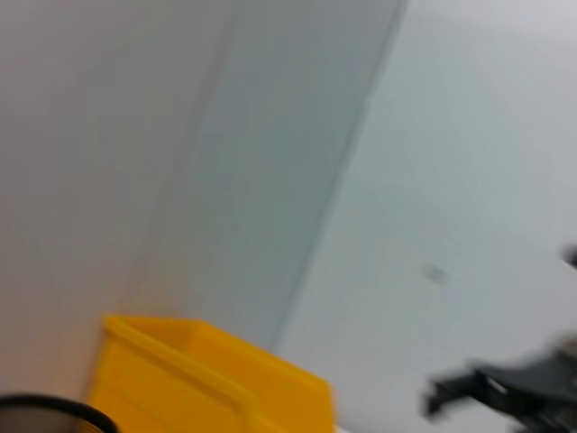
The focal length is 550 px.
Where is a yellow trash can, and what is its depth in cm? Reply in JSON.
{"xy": [173, 374], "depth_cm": 46.8}
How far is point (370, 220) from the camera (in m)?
0.867
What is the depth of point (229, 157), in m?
0.614
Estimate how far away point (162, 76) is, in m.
0.491
